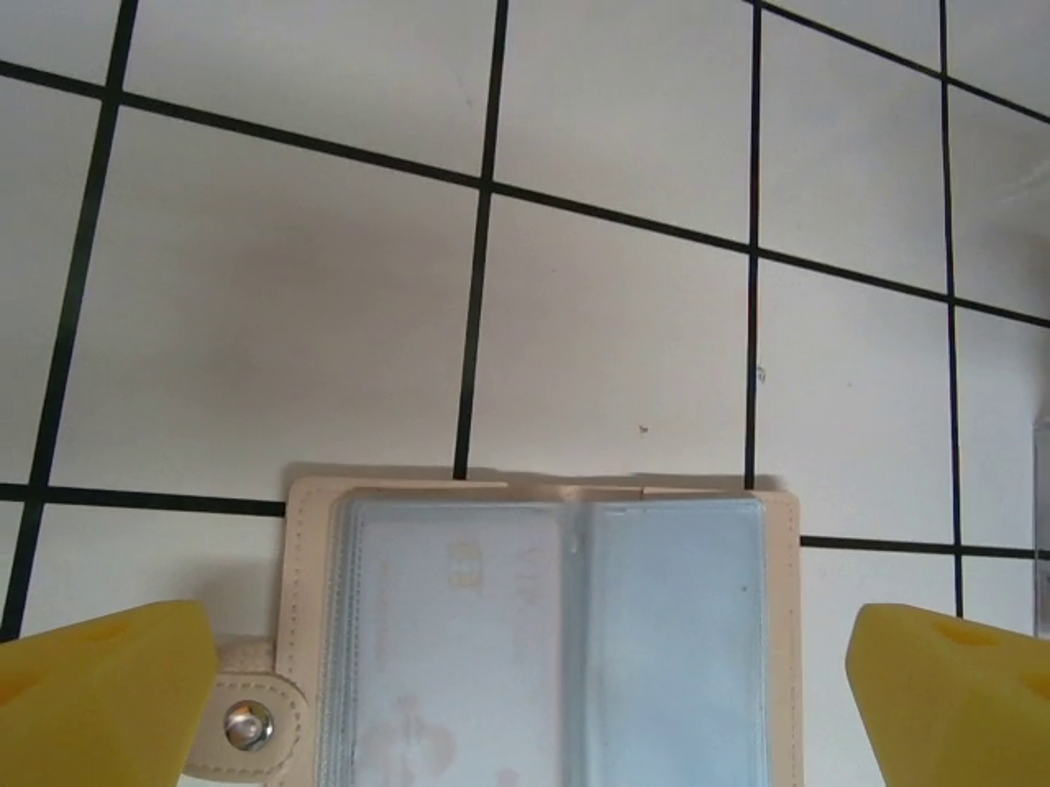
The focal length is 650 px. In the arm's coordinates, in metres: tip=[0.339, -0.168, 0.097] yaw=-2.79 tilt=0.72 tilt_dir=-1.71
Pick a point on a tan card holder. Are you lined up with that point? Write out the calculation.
Tan card holder: at (399, 599)
Going straight down, the gripper lands at: (408, 573)
Offset right in the image: about -0.001 m
Offset up in the image: about -0.007 m
Image right, in the arm's axes = (cos(yaw), sin(yaw)) = (cos(-2.79), sin(-2.79)) = (-0.939, -0.344)
Image up, in the arm's axes = (-sin(yaw), cos(yaw)) = (0.344, -0.939)
Move = offset right * image right + offset up * image up = -0.001 * (-0.939, -0.344) + (-0.007) * (0.344, -0.939) = (-0.001, 0.007) m
Goal = tip + move = (0.339, -0.168) + (-0.001, 0.007) = (0.338, -0.161) m
Length of the move = sqrt((-0.001)^2 + 0.007^2) = 0.007 m
Lined up (within 0.02 m)? 0.007 < 0.02, so yes
